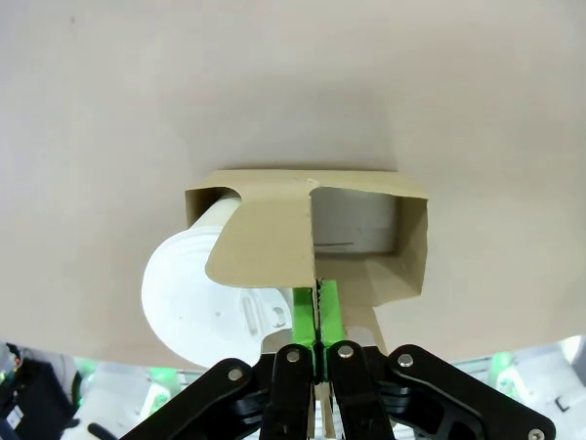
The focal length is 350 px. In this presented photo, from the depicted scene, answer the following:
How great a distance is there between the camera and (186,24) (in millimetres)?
299

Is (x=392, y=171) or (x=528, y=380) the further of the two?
(x=528, y=380)

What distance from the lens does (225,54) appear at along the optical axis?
307mm

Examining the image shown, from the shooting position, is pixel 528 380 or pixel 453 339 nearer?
pixel 453 339

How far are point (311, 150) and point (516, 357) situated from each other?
0.59m

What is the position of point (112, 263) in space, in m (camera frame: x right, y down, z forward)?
(-0.211, 0.051, 0.377)

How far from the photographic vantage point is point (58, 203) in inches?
14.05

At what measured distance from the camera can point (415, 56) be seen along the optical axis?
0.30 metres

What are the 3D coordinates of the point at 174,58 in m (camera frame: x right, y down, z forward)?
(-0.116, -0.158, 0.309)

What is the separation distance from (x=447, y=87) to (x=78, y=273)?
1.538ft

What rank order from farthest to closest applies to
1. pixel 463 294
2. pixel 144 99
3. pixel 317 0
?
pixel 463 294, pixel 144 99, pixel 317 0

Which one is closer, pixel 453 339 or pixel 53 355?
pixel 453 339

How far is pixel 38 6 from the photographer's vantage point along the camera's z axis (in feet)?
0.93

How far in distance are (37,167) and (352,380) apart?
0.42 metres

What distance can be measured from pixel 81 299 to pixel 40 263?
0.249 feet

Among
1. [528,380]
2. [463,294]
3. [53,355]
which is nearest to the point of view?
[463,294]

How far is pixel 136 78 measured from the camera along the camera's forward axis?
1.032 feet

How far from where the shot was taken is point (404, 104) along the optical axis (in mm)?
316

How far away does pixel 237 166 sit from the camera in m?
0.34

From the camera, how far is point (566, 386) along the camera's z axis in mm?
459

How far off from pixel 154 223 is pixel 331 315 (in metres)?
0.28

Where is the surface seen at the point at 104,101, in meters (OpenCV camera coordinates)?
(-0.198, -0.124, 0.322)

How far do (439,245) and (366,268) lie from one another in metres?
0.09
